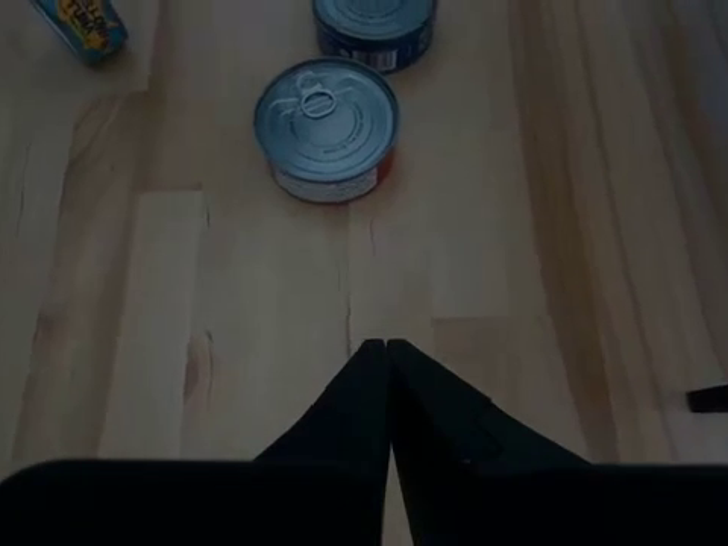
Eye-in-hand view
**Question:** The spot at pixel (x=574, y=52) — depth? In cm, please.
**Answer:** 34.5 centimeters

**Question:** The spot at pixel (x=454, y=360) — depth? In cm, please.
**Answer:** 27.6 centimeters

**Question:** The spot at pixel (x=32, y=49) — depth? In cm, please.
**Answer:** 34.4 centimeters

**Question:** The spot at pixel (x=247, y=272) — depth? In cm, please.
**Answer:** 29.1 centimeters

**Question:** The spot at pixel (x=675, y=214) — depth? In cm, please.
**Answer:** 30.6 centimeters

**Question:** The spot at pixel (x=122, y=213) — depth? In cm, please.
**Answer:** 30.3 centimeters

